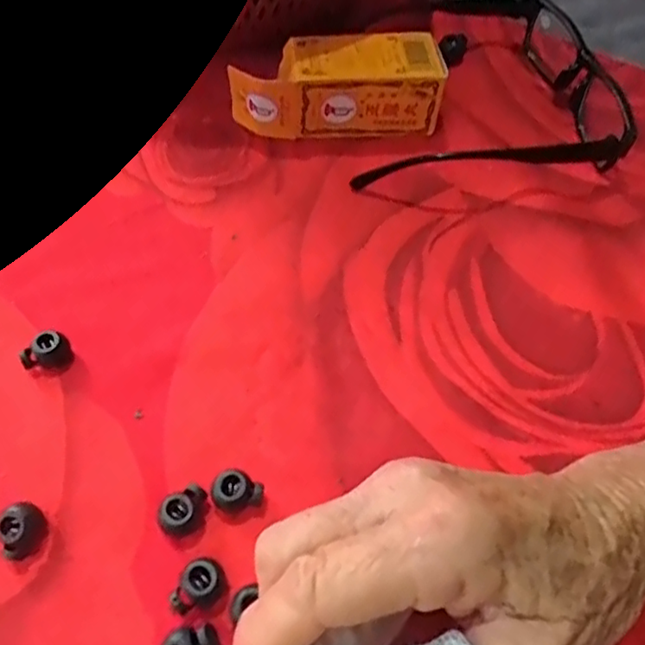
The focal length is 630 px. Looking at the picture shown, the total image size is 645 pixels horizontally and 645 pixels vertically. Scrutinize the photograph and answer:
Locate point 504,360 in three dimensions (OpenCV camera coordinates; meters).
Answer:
(0.080, 0.017, 0.277)

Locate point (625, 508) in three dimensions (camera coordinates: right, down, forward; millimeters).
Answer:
(88, 54, 182)

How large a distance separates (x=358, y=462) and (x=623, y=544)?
101mm

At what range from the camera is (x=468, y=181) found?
1.095 feet

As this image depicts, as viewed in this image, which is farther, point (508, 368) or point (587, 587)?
point (508, 368)

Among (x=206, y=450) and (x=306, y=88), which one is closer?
(x=206, y=450)

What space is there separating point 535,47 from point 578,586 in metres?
0.343

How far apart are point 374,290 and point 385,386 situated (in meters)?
0.049

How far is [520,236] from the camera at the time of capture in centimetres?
31.2

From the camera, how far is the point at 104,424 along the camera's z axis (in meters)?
0.254

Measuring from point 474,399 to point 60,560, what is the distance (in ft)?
0.567

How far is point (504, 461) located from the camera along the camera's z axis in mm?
251

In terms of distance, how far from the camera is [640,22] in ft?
1.424

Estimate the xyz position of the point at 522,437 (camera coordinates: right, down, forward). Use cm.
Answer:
(8.2, 4.7, 25.7)

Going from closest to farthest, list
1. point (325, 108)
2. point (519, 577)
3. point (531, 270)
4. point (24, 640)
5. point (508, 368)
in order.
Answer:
point (519, 577) → point (24, 640) → point (508, 368) → point (531, 270) → point (325, 108)

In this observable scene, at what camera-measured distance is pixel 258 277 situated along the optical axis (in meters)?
0.296

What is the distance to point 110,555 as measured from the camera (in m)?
0.229

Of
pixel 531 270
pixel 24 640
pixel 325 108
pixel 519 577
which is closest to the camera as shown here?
pixel 519 577

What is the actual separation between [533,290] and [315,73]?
155 mm

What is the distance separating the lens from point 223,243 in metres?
0.306

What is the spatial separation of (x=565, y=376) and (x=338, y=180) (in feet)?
0.493

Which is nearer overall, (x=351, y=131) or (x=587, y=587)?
(x=587, y=587)

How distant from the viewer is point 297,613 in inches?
6.22
